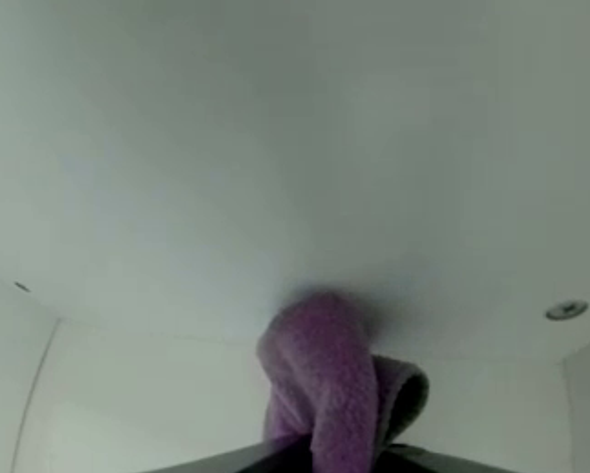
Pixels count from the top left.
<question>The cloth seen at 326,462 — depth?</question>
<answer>Roughly 68 mm from the viewpoint.</answer>
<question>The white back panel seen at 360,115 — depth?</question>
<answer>Roughly 48 mm from the viewpoint.</answer>
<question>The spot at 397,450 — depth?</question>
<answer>Roughly 73 mm from the viewpoint.</answer>
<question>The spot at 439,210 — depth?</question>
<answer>Roughly 59 mm from the viewpoint.</answer>
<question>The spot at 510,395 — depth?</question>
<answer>Roughly 90 mm from the viewpoint.</answer>
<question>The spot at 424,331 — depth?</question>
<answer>Roughly 105 mm from the viewpoint.</answer>
